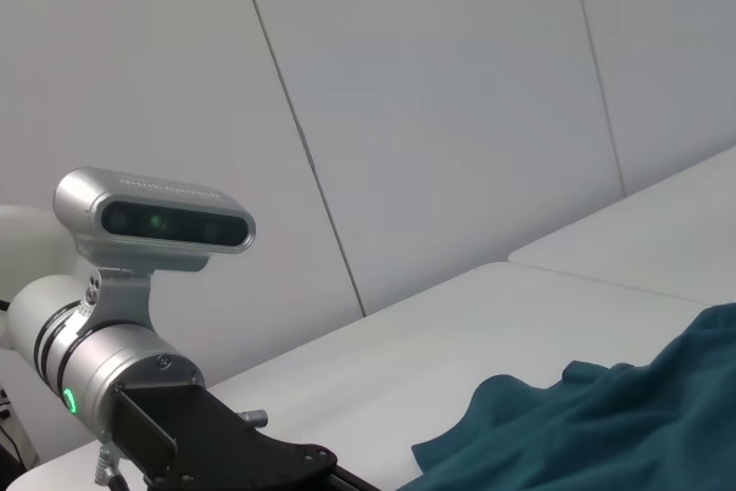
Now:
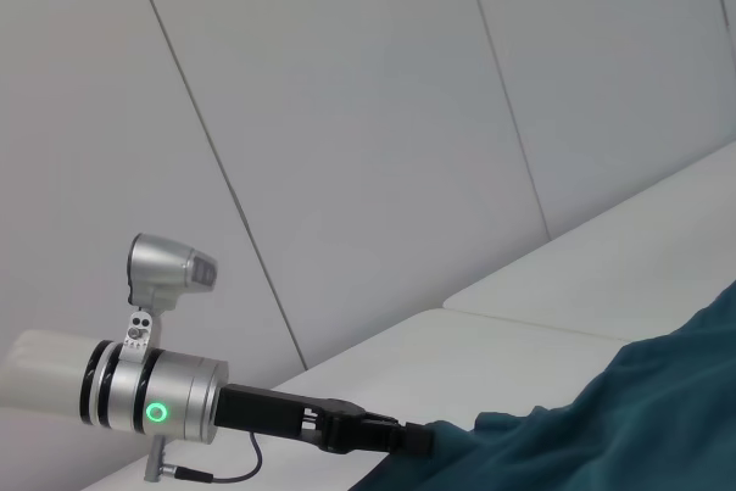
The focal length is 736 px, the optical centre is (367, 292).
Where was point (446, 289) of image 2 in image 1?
[512, 242]
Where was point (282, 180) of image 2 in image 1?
[350, 121]
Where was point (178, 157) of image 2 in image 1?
[247, 93]
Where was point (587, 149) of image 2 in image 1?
[673, 101]
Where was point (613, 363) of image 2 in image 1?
[692, 326]
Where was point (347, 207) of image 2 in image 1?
[416, 152]
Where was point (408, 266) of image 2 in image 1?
[475, 216]
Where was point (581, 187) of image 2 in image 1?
[664, 141]
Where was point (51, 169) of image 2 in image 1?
[122, 100]
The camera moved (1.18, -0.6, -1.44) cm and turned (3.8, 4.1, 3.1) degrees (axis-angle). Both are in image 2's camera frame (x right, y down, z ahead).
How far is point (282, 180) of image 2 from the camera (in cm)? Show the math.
Same point in image 1: (350, 121)
Lens distortion: small
With the camera's turn undone = (350, 121) rotated by (-3.8, -4.1, -3.1) degrees = (290, 174)
Shift in x = 290 - 282 = 8 px, too small to triangulate
Estimated depth ≈ 87.3 cm
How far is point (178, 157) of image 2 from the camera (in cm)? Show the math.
Same point in image 1: (247, 93)
Lens distortion: small
With the camera's turn undone = (247, 93) rotated by (-3.8, -4.1, -3.1) degrees = (185, 150)
Shift in x = 185 - 178 = 7 px, too small to triangulate
Estimated depth ≈ 82.0 cm
